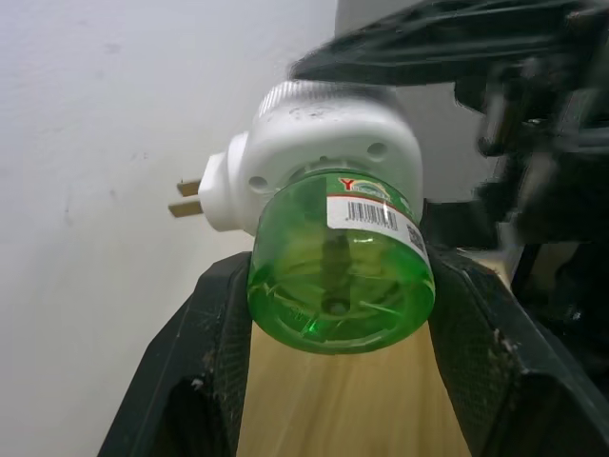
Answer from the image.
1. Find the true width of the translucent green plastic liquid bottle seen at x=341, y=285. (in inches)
Approx. 1.5 inches
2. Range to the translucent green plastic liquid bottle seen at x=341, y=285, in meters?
Approx. 0.080 meters
